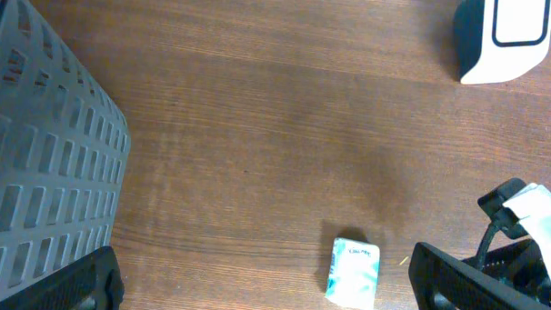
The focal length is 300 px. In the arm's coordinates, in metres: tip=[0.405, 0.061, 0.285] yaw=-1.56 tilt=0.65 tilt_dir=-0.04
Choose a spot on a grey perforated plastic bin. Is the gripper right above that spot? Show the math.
Grey perforated plastic bin: pixel (52, 137)
Where the gripper would land: (256, 226)
Error right in the image ~ -0.152 m
Error up in the image ~ 0.069 m
Image right, in the arm's axes = (cos(yaw), sin(yaw)) = (cos(-1.56), sin(-1.56)) = (0.011, -1.000)
Image up, in the arm's axes = (-sin(yaw), cos(yaw)) = (1.000, 0.011)
Move = error right * image right + error up * image up = -0.152 * (0.011, -1.000) + 0.069 * (1.000, 0.011) = (0.067, 0.153) m
New position = tip + move = (0.405, 0.061) + (0.067, 0.153) = (0.472, 0.214) m
Distance to move = sqrt(0.067**2 + 0.153**2) = 0.167 m
Lined up (within 0.02 m)? 0.167 >= 0.02, so no
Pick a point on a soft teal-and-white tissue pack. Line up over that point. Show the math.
Soft teal-and-white tissue pack: pixel (353, 275)
Where the gripper would land: (256, 226)
Error right in the image ~ 0.115 m
Error up in the image ~ -0.056 m
Image right, in the arm's axes = (cos(yaw), sin(yaw)) = (cos(-1.56), sin(-1.56)) = (0.011, -1.000)
Image up, in the arm's axes = (-sin(yaw), cos(yaw)) = (1.000, 0.011)
Move = error right * image right + error up * image up = 0.115 * (0.011, -1.000) + (-0.056) * (1.000, 0.011) = (-0.055, -0.116) m
New position = tip + move = (0.405, 0.061) + (-0.055, -0.116) = (0.350, -0.055) m
Distance to move = sqrt((-0.055)**2 + (-0.116)**2) = 0.128 m
Lined up to begin with (within 0.02 m)? 0.128 >= 0.02, so no
